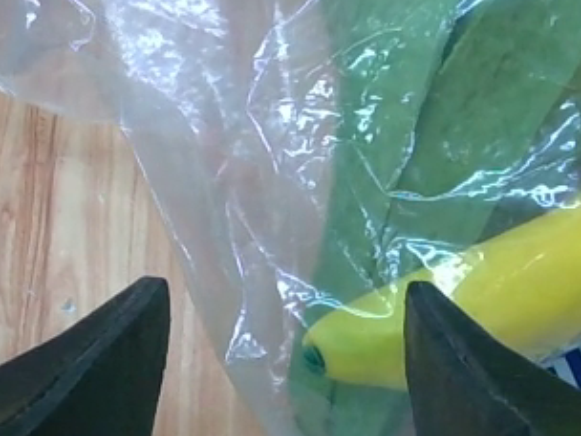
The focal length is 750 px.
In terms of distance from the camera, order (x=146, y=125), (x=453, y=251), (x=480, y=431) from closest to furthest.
(x=480, y=431)
(x=453, y=251)
(x=146, y=125)

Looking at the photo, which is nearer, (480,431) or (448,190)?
(480,431)

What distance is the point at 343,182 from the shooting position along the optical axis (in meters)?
0.18

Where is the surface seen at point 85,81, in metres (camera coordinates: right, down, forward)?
(-0.069, -0.046, 0.250)

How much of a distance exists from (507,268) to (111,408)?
0.327 ft

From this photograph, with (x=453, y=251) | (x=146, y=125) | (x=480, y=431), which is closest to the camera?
(x=480, y=431)

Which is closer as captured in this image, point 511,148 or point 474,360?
point 474,360

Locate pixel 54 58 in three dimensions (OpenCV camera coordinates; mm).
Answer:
(-79, -54, 252)

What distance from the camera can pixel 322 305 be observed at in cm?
17.6

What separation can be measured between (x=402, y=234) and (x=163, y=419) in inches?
4.44

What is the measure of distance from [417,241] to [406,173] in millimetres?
17

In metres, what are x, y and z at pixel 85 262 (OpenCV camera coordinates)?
(-0.068, 0.015, 0.249)

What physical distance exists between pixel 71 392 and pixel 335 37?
127 mm

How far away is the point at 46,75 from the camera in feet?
0.83

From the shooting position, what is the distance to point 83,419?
0.319 ft

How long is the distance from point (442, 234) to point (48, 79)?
0.490ft

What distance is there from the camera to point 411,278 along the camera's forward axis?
0.564 feet

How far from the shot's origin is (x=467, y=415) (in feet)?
0.30

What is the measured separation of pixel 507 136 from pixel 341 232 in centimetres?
4.8

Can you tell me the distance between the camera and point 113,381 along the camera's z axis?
0.11 meters

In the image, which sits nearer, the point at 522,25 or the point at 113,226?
the point at 522,25

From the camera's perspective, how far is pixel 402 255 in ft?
0.58

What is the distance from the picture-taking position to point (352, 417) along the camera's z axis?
0.20m
